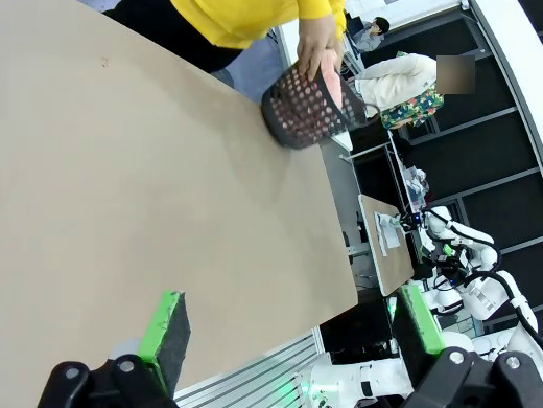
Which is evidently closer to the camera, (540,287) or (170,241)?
(170,241)

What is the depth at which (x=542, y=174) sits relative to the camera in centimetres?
365.8

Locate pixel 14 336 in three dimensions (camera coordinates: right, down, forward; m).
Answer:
(-0.265, 0.136, 0.309)

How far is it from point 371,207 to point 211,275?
168.6 centimetres

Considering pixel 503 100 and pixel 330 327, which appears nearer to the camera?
pixel 330 327

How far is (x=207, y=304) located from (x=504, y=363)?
54.0 centimetres

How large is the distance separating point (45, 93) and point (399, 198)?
4.274 m

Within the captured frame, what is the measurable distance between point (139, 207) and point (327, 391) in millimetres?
798

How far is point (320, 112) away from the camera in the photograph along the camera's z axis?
904 mm

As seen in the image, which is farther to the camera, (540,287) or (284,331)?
(540,287)

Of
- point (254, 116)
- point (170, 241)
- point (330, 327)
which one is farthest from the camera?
point (330, 327)

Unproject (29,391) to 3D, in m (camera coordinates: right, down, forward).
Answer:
(-0.251, 0.193, 0.300)

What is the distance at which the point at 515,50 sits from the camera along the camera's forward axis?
3635 mm

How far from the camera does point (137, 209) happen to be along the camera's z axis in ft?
1.708

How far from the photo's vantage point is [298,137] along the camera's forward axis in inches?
38.20

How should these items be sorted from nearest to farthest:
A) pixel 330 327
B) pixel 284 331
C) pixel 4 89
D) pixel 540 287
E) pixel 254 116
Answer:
1. pixel 4 89
2. pixel 284 331
3. pixel 254 116
4. pixel 330 327
5. pixel 540 287

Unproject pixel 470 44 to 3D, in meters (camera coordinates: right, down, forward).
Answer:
(2.484, -1.999, 4.010)

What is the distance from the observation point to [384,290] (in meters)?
1.997

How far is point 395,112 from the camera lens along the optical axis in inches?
118.58

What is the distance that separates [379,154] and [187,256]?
4232 mm

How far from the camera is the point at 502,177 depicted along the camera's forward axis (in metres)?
3.937

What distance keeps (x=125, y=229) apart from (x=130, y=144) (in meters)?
0.132

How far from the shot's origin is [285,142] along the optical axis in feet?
3.253
